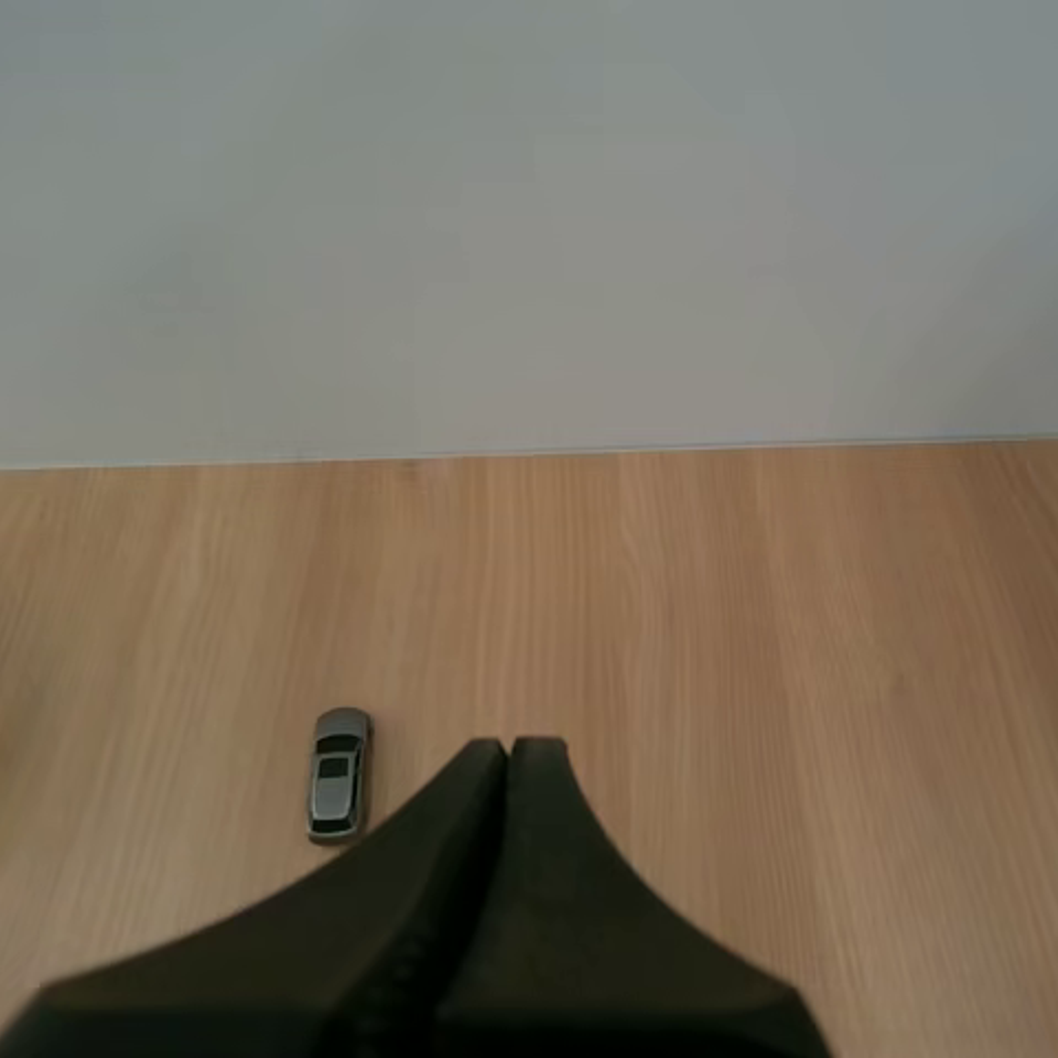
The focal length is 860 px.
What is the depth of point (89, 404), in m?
0.496
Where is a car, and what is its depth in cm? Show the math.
Pixel: (342, 750)
Edges: (335, 842), (344, 708)
Size in pixels = √((344 − 335)² + (842 − 708)²) = 134 px
Real size ≈ 6.5 cm
Distance = focal length × real size / size in pixels = 860 × 6.5 / 134 = 41.7 cm
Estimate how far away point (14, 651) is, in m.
0.466
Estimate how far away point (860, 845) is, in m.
0.398
